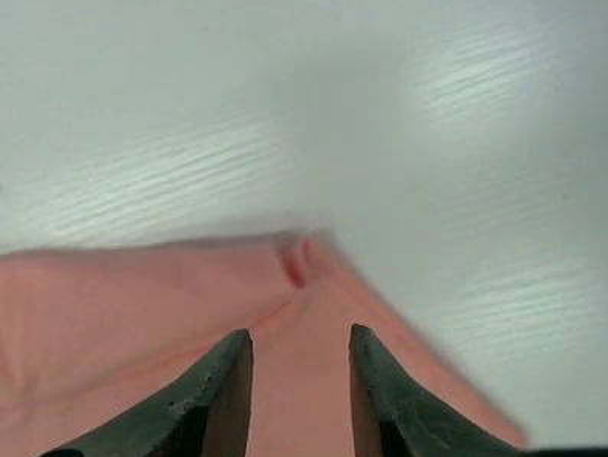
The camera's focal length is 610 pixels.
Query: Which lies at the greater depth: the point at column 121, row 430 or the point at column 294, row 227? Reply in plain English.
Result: The point at column 294, row 227 is further away.
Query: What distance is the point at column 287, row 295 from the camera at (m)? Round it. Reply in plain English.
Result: Maybe 0.31 m.
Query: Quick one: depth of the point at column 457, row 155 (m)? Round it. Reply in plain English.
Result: It's about 0.29 m away.
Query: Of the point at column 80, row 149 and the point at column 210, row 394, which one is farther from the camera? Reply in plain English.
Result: That's the point at column 80, row 149.
